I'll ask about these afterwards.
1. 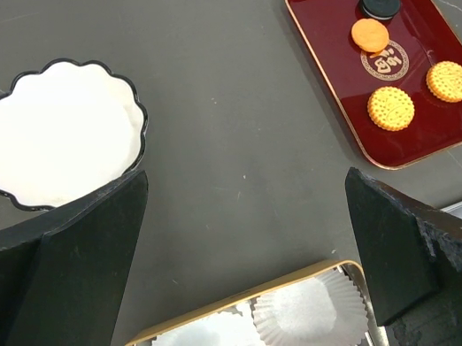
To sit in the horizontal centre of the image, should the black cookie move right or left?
left

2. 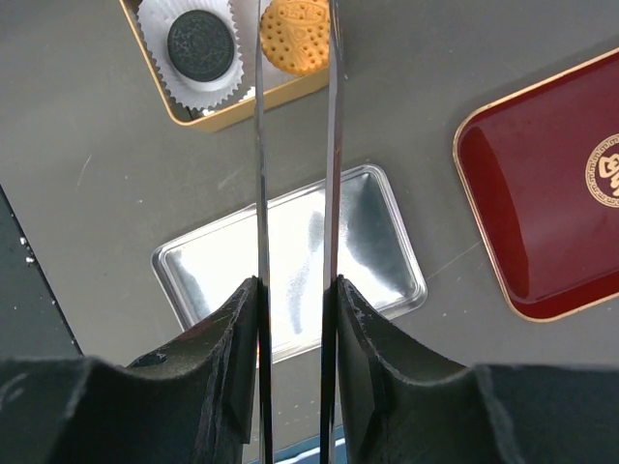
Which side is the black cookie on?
left

